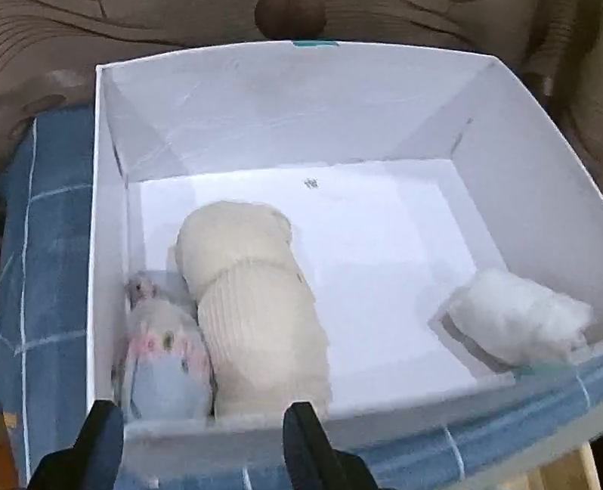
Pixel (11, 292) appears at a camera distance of 11 inches.
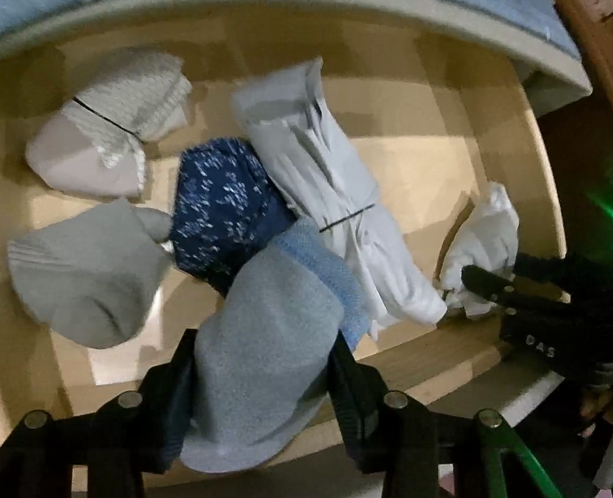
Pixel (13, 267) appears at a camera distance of 5 inches.
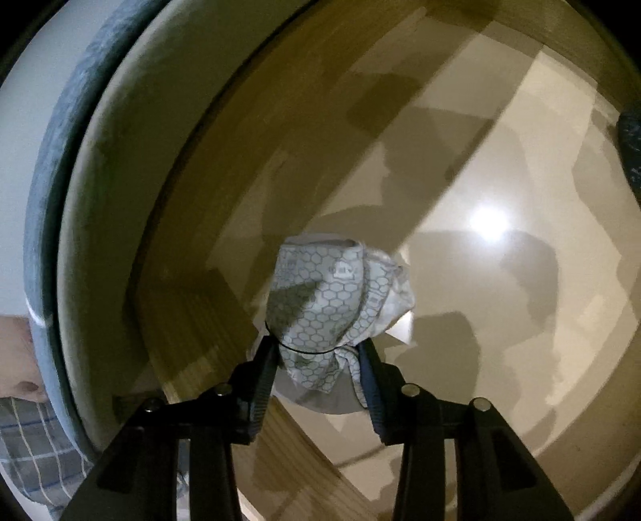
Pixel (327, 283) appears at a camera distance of 4 inches.
